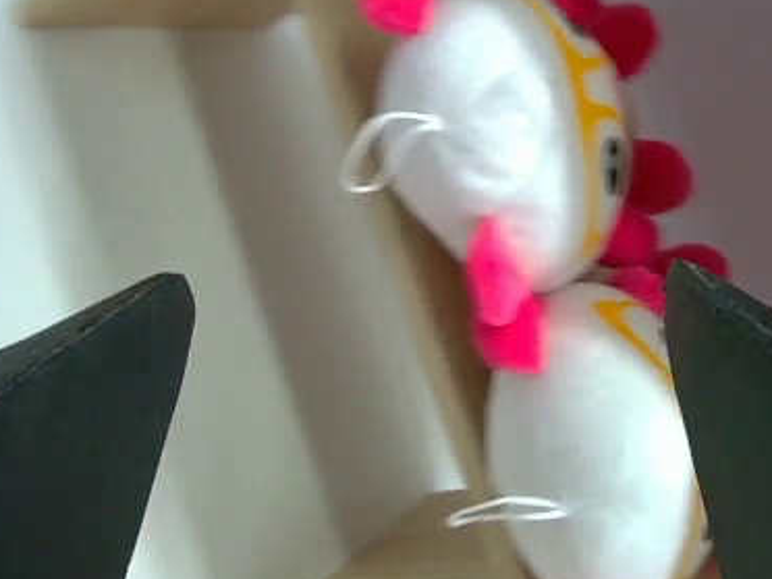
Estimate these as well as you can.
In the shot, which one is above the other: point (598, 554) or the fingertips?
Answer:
the fingertips
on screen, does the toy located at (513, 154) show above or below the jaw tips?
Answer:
above
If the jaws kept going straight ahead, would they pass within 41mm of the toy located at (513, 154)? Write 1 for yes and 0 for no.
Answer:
0
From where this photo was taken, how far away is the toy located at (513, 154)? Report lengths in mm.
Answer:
290
